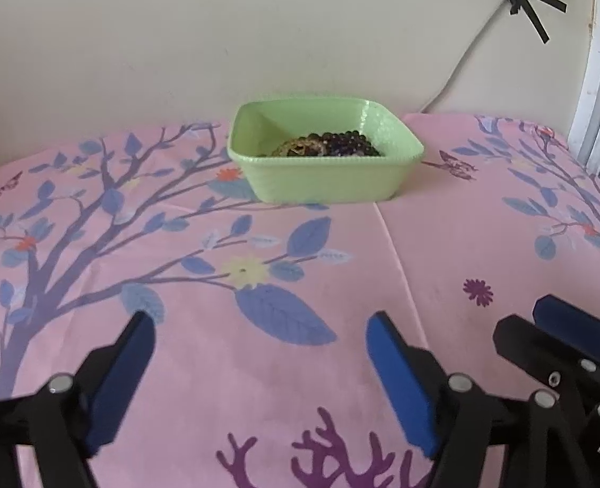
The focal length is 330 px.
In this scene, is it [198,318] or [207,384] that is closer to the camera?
[207,384]

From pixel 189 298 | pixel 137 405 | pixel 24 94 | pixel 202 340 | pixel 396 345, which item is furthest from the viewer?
pixel 24 94

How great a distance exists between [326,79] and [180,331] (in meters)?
0.361

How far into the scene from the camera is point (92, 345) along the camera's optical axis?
0.576ft

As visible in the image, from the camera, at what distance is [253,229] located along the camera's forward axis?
0.869 feet

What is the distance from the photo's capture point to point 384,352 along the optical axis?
10.4 centimetres

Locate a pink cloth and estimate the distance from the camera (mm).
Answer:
(308,273), 231 mm

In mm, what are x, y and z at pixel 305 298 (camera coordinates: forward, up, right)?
(215, -36, 4)

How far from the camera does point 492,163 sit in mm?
371

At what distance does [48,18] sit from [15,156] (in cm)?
24.6

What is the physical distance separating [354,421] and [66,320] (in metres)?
0.203

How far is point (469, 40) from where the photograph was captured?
14.30 inches

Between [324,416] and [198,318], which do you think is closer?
[324,416]

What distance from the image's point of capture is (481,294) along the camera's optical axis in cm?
21.6

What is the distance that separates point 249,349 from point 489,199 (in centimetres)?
28.5

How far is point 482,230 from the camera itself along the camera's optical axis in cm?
26.8

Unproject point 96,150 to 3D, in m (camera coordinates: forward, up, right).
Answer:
(0.389, 0.135, -0.289)

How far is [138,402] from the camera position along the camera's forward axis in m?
0.154

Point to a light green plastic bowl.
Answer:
(382, 140)
